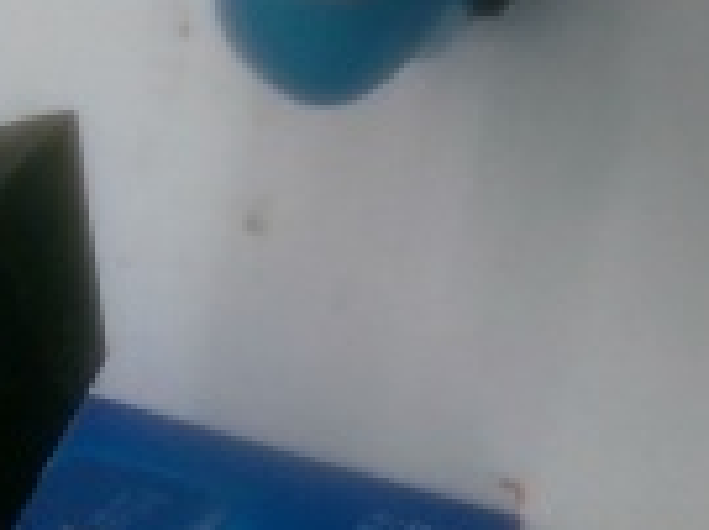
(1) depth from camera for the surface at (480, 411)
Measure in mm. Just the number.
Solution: 425
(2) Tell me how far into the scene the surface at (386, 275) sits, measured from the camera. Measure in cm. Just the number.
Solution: 42.1
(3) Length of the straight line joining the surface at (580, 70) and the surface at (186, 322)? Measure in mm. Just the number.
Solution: 181
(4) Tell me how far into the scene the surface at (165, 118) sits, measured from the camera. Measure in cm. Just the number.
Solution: 43.2
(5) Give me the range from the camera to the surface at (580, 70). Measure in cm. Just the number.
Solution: 37.9
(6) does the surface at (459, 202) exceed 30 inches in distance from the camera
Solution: No
